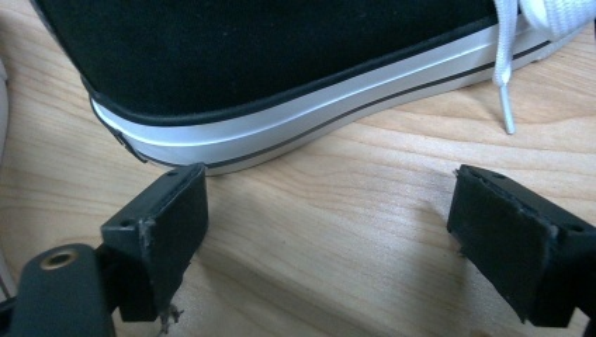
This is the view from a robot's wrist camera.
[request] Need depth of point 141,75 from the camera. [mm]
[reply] 75 mm.
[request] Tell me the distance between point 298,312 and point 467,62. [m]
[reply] 0.104 m.
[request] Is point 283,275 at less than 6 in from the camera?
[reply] Yes.
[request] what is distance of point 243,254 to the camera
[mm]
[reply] 99 mm.
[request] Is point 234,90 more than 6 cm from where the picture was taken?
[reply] Yes.
